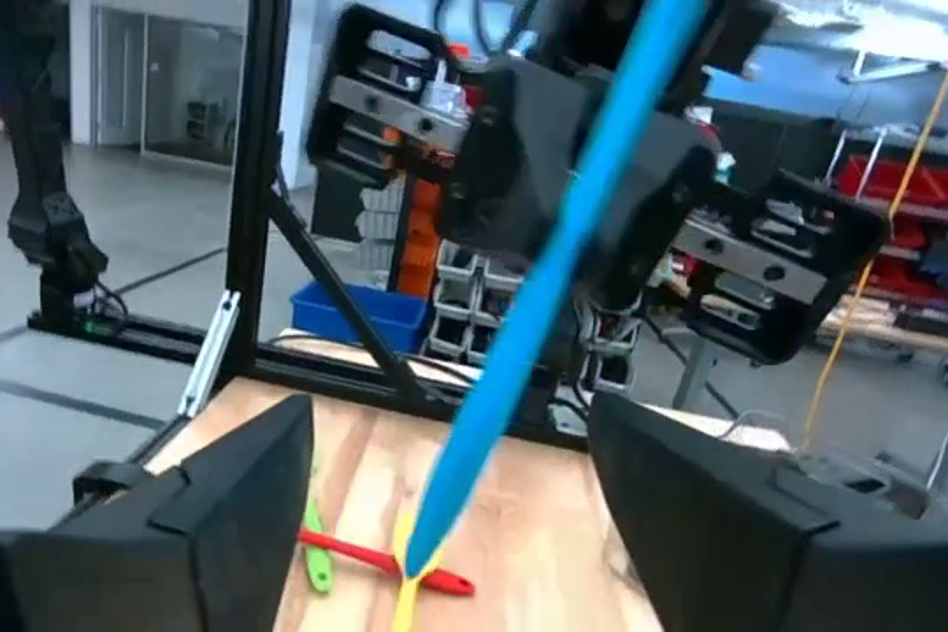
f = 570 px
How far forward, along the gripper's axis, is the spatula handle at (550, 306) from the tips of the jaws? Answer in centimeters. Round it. 2 cm or so.
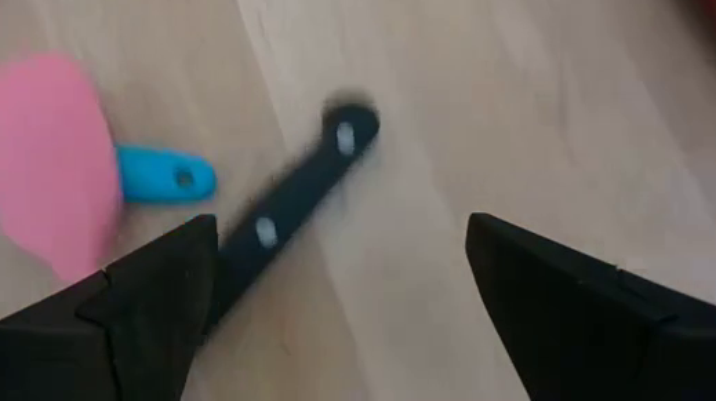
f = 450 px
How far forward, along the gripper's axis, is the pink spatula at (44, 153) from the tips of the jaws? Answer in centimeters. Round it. 3 cm or so.
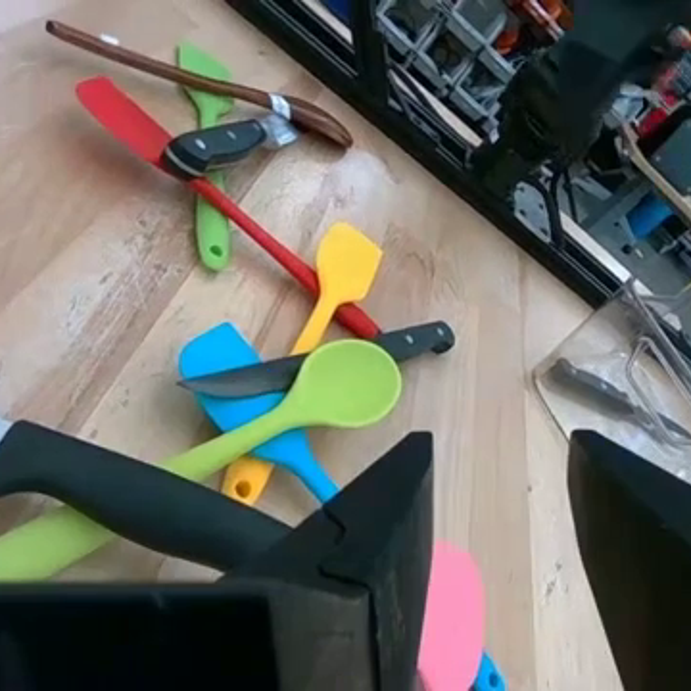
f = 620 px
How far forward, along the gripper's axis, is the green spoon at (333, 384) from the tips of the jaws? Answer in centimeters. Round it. 16 cm or so.
